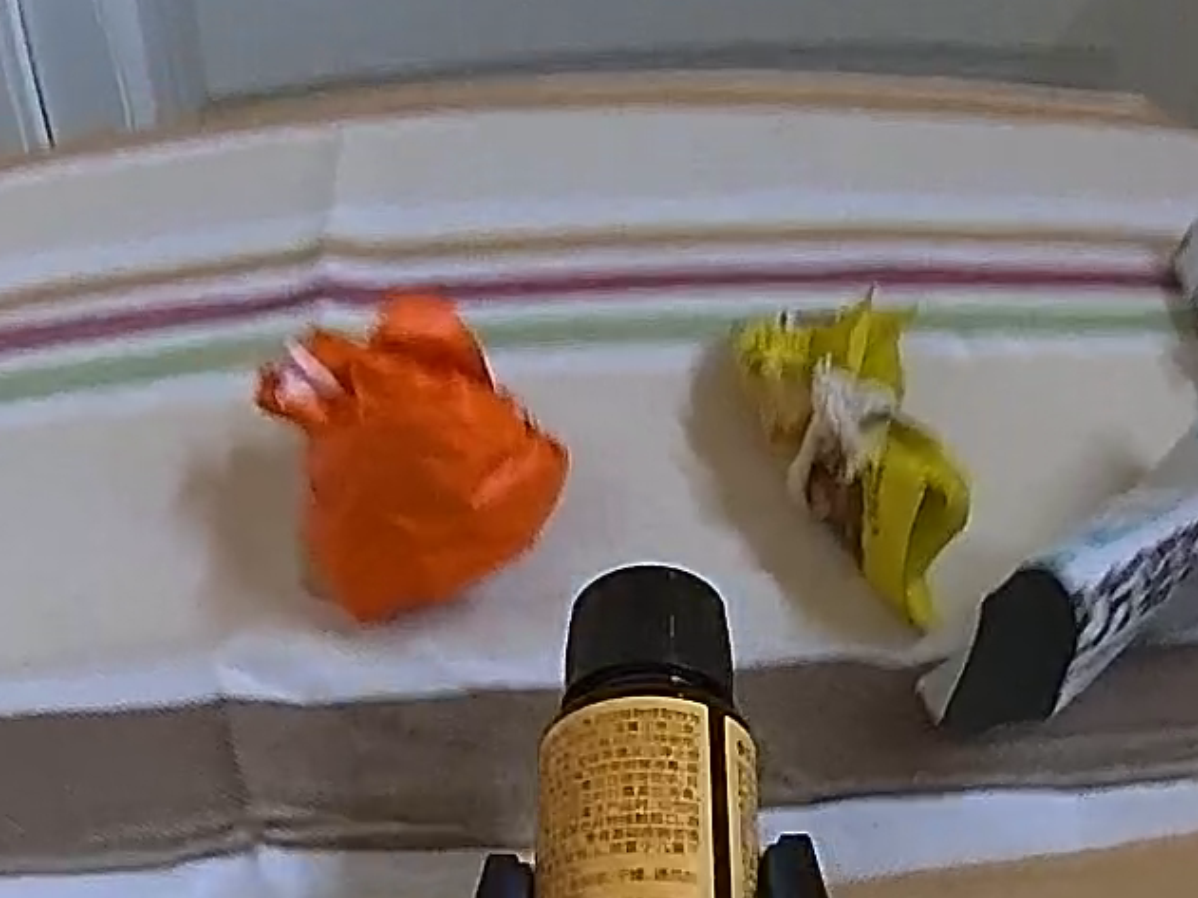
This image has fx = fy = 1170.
Someone directly in front of the camera, looking back at it, wants to face the yellow wrapper. Should they turn right or left?

Left

If this image were displayed mirrored, would the yellow wrapper show up on the left or right half?

Left

